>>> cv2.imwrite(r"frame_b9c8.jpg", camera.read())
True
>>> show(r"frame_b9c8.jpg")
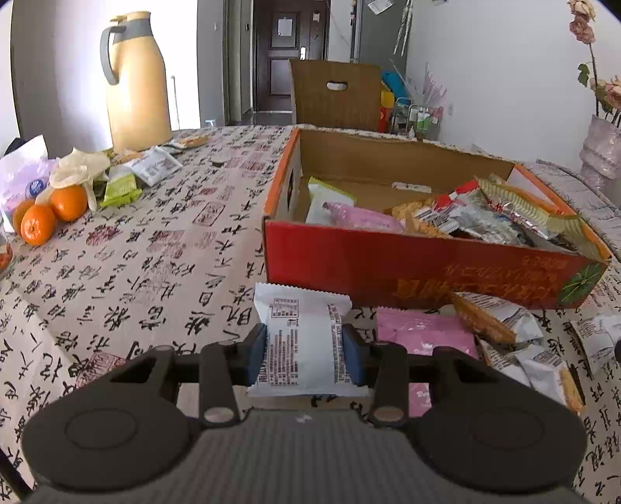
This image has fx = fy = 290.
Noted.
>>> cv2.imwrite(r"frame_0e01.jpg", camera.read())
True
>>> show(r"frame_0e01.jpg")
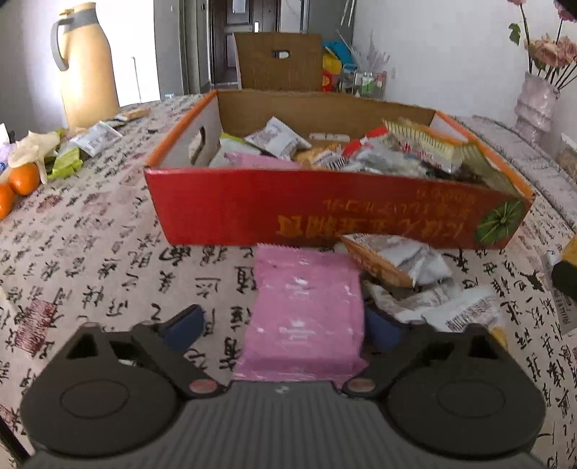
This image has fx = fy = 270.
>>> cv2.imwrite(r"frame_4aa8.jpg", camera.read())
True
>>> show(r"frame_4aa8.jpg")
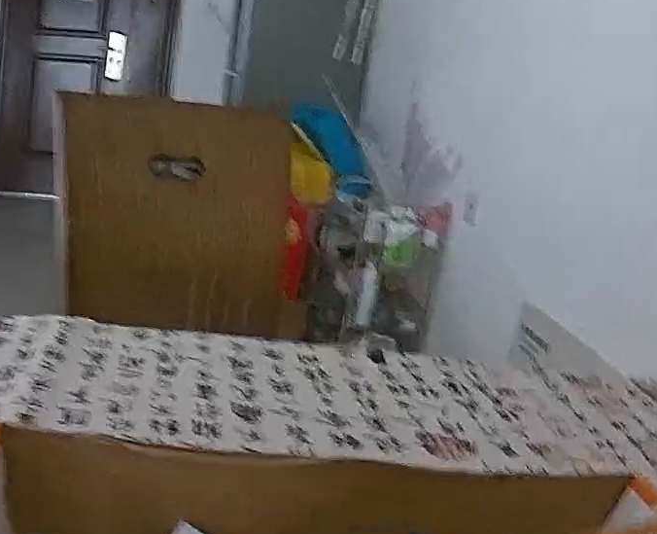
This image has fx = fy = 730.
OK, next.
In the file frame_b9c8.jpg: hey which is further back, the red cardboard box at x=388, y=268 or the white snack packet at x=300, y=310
The red cardboard box

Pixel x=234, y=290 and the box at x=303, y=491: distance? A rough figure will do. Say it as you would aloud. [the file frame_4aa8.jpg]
Eight hundred eighty millimetres

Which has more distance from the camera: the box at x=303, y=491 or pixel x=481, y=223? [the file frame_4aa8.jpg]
Pixel x=481, y=223

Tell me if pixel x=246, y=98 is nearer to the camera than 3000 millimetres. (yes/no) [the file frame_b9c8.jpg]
No

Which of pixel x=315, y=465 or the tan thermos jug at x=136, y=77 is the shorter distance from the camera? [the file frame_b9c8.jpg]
Pixel x=315, y=465

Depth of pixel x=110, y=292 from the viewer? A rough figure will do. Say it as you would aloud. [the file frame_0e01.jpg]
One hundred sixty-two millimetres

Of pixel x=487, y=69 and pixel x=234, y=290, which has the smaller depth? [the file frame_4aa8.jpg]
Pixel x=234, y=290

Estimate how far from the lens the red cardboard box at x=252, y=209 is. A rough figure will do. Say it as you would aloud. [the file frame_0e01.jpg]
One hundred seventy-two millimetres

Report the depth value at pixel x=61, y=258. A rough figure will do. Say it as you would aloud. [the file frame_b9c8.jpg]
Two hundred thirty millimetres

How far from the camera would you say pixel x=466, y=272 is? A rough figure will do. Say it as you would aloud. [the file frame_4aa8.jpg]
One thousand nine hundred fifty-six millimetres

